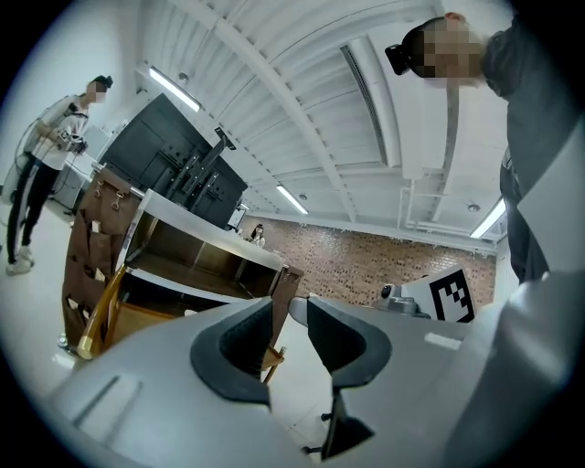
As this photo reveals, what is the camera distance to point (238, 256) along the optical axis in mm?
1080

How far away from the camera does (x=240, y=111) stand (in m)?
1.833

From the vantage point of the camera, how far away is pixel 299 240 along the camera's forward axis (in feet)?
14.418

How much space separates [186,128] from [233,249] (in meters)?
1.023

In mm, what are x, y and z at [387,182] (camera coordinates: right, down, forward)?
(1692, -907, 2120)

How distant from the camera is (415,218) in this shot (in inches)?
98.73

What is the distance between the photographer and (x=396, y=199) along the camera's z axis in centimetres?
237.7

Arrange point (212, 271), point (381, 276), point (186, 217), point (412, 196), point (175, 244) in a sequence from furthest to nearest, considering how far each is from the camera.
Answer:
point (381, 276) > point (412, 196) > point (212, 271) > point (175, 244) > point (186, 217)

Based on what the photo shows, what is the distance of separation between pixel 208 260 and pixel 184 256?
0.585ft

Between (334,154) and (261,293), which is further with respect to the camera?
(334,154)

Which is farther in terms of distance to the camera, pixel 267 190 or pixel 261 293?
pixel 267 190

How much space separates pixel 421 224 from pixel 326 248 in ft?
7.784

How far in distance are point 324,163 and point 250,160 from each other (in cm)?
195.2

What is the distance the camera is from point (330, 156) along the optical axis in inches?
85.59

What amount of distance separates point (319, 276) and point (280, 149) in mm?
3126

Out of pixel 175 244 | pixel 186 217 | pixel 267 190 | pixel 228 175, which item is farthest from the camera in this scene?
pixel 267 190

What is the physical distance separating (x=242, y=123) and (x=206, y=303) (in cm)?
286.0

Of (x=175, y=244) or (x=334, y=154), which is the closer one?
(x=175, y=244)

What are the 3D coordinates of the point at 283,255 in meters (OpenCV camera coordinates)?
(-0.297, 0.750, 4.482)

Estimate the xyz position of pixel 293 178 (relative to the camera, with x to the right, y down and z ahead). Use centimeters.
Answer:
(2.5, -132.5, 324.4)

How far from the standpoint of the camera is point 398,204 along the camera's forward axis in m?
2.462

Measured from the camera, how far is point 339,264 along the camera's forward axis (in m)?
3.336

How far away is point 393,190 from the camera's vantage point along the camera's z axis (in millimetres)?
2207
